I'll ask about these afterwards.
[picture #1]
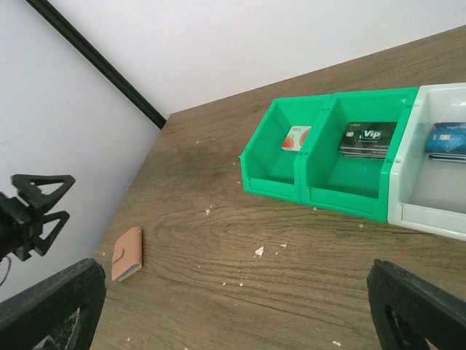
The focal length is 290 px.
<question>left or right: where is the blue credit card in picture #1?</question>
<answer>right</answer>
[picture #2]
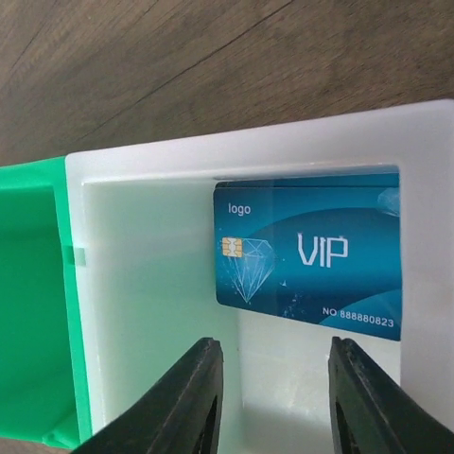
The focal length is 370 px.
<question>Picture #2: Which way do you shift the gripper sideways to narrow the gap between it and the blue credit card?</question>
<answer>right</answer>
